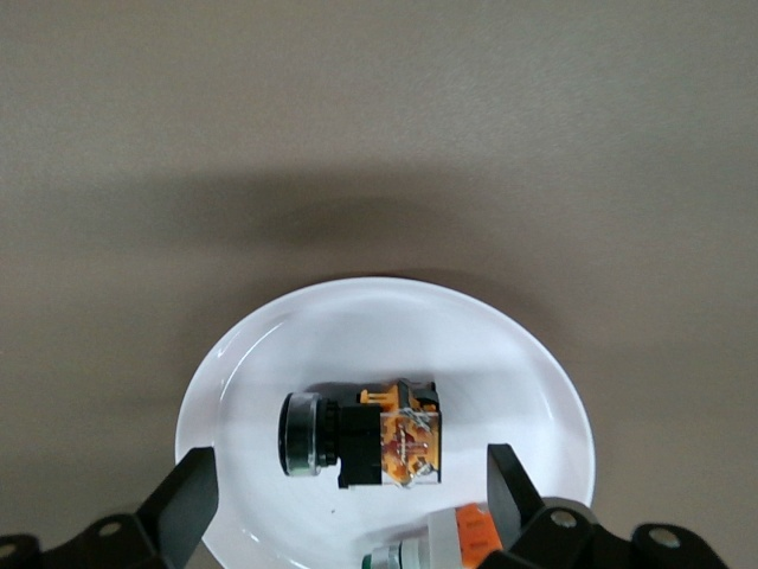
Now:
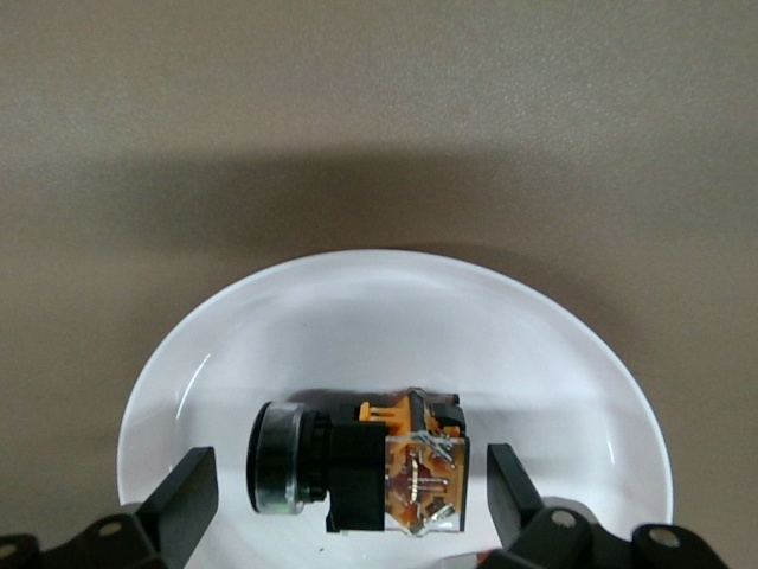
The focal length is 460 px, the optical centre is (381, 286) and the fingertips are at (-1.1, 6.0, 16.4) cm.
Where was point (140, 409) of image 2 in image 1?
[192, 401]
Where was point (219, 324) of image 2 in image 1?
[250, 336]
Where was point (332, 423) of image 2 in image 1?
[339, 407]
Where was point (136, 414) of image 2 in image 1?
[190, 405]
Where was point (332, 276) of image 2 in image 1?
[337, 296]
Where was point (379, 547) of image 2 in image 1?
[379, 502]
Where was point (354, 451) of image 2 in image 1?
[357, 425]
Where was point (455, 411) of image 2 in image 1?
[432, 394]
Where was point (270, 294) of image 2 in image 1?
[289, 311]
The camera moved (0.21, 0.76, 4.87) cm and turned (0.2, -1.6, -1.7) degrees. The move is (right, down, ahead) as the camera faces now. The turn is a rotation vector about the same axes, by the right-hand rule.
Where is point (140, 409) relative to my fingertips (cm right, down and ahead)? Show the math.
Same point in image 1: (192, 401)
Lens distortion: small
With the camera's turn undone = (192, 401) rotated by (-0.2, 1.6, 1.7) degrees = (203, 396)
Parallax in x = 203 - 140 = 63 px
Pixels from centre = 203 - 381 = -178 px
Depth = (focal length * move right - pixels from centre * move ahead) / parallax = (460 * 0.21 - (-178) * 4.87) / 63 = (96.6 - (-866.86)) / 63 = 963.46 / 63 = 15.3 cm
Right of the camera = (x - centre x) * depth / focal length = (140 - 381) * 15.3 / 460 = -8.0 cm
Down from the camera = (y - centre y) * depth / focal length = (409 - 286) * 15.3 / 460 = 4.1 cm
Offset = (right, down, depth) - fingertips = (-8.0, 4.1, 15.3) - (-1.1, 6.0, 16.4) = (-6.9, -1.9, -1.1) cm
If I closed now, would that point be between the fingertips? no
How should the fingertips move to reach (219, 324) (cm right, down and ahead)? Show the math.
Same point in image 1: (250, 336)
Lens distortion: small
With the camera's turn undone = (250, 336) rotated by (-0.2, 1.6, 1.7) degrees = (262, 334)
Parallax in x = 262 - 219 = 43 px
Pixels from centre = 262 - 381 = -119 px
Depth = (focal length * move right - pixels from centre * move ahead) / parallax = (460 * 0.21 - (-119) * 4.87) / 43 = (96.6 - (-579.53)) / 43 = 676.13 / 43 = 15.7 cm
Right of the camera = (x - centre x) * depth / focal length = (219 - 381) * 15.7 / 460 = -5.5 cm
Down from the camera = (y - centre y) * depth / focal length = (324 - 286) * 15.7 / 460 = 1.3 cm
Offset = (right, down, depth) - fingertips = (-5.5, 1.3, 15.7) - (-1.1, 6.0, 16.4) = (-4.4, -4.7, -0.7) cm
If I closed now, would that point be between the fingertips? no
